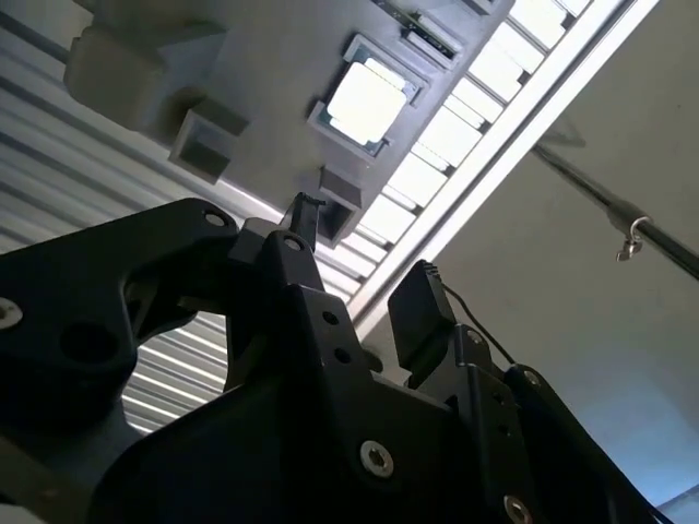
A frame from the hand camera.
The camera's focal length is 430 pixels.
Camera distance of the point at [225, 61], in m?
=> 0.281 m
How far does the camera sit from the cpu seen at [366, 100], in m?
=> 0.281 m
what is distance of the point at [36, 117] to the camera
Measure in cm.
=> 30.3 cm
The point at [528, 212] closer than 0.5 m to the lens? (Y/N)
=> N
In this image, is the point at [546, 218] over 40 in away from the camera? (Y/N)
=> Y
